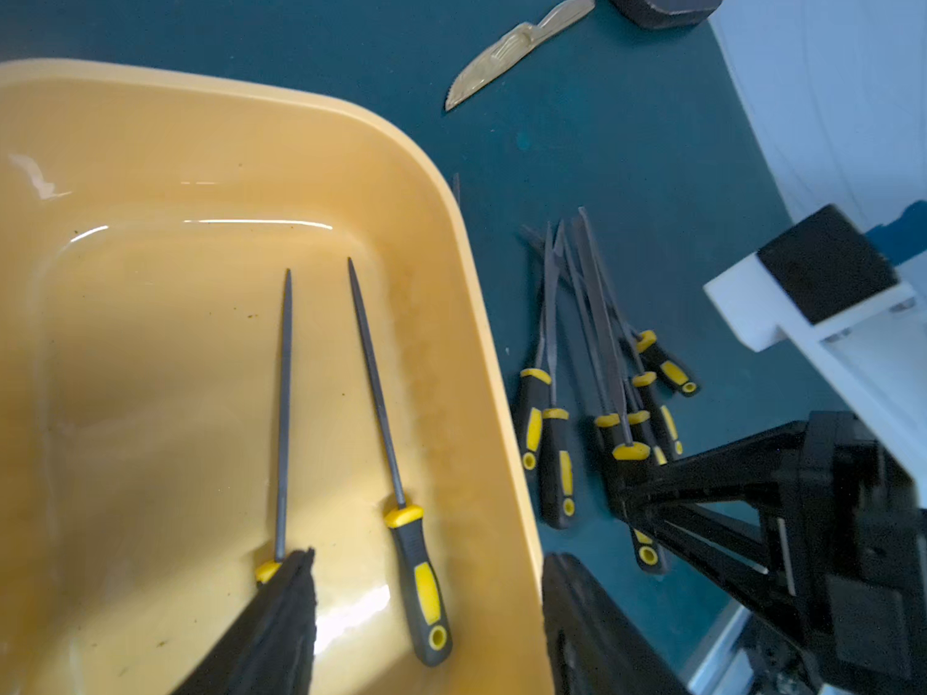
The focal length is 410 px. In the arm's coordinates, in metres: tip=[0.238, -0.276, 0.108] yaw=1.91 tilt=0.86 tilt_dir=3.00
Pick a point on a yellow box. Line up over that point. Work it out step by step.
Yellow box: pixel (85, 210)
Spot straight below the gripper: (331, 529)
Offset right in the picture: about -0.101 m
Offset up in the picture: about 0.111 m
Picture right, in the arm's axes = (cos(yaw), sin(yaw)) = (cos(1.91), sin(1.91)) = (-0.333, 0.943)
Picture up, in the arm's axes = (-sin(yaw), cos(yaw)) = (-0.943, -0.333)
Move = offset right * picture right + offset up * picture up = -0.101 * (-0.333, 0.943) + 0.111 * (-0.943, -0.333) = (-0.071, -0.132) m
New position = tip + move = (0.238, -0.276) + (-0.071, -0.132) = (0.167, -0.408) m
Length of the move = sqrt((-0.071)^2 + (-0.132)^2) = 0.150 m
Lined up before the move (within 0.02 m)? 0.150 >= 0.02, so no
